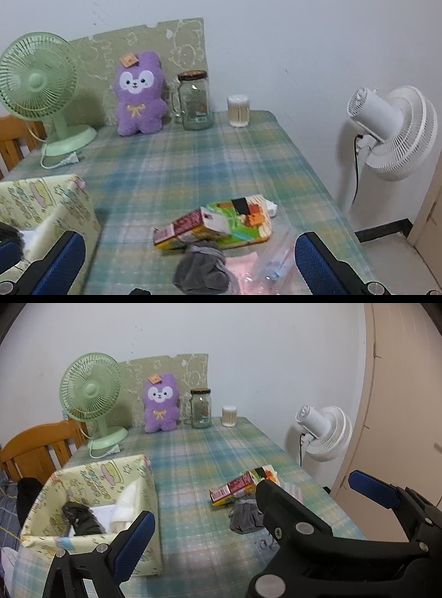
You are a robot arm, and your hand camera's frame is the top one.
The purple plush toy seen at (140, 96) — depth? Tell me briefly. -> Close to 0.615 meters.
The purple plush toy seen at (140, 96) width? Tell me briefly. -> Looks like 0.126 meters.
what is distance between the red snack carton seen at (181, 228) and the pink packet seen at (254, 294)
Tell me briefly. -> Roughly 0.101 meters.
